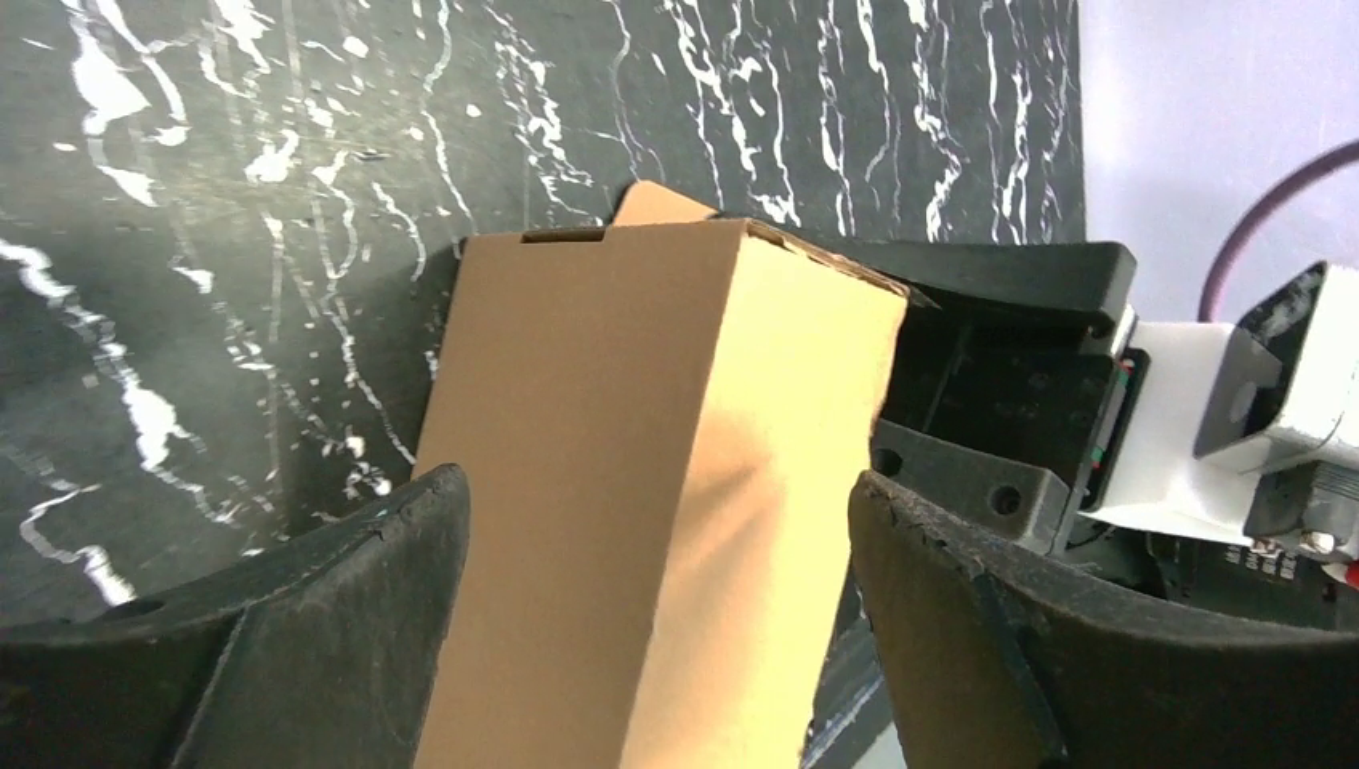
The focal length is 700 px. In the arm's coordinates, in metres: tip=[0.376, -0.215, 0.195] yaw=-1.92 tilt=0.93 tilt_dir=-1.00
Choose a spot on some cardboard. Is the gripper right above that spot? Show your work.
Cardboard: pixel (667, 359)
Where the gripper would land: (646, 469)
Gap right in the picture ≈ 0.012 m
Gap up in the picture ≈ 0.022 m
Picture right, in the arm's axes = (cos(yaw), sin(yaw)) = (cos(-1.92), sin(-1.92)) = (-0.342, -0.940)
Picture up, in the arm's axes = (-sin(yaw), cos(yaw)) = (0.940, -0.342)
Move = gap right · picture right + gap up · picture up = 0.012 · (-0.342, -0.940) + 0.022 · (0.940, -0.342) = (0.017, -0.019) m
Target = tip + move = (0.376, -0.215) + (0.017, -0.019) = (0.393, -0.234) m
Length of the move = √(0.017² + (-0.019)²) = 0.025 m
Lined up (within 0.02 m)? 0.025 ≥ 0.02, so no
